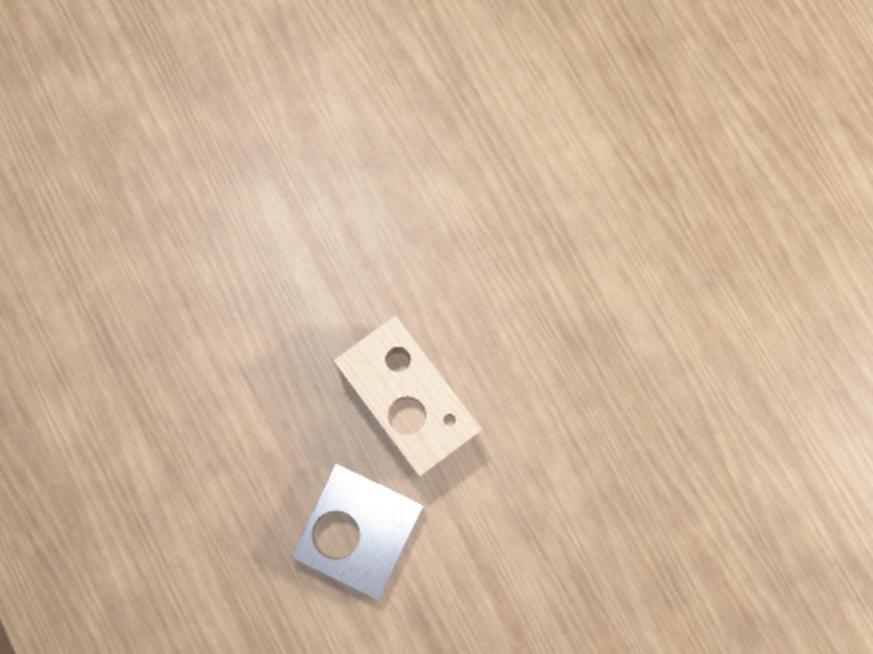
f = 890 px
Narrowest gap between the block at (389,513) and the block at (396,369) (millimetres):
20
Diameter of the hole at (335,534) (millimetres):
42
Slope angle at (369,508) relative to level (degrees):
0
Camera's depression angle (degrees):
79
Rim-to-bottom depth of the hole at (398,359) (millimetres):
34
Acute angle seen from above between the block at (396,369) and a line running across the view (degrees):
53
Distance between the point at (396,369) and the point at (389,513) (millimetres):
127
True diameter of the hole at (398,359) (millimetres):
22
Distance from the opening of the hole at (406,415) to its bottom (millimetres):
21
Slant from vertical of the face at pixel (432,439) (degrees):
90
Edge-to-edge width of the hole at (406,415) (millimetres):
33
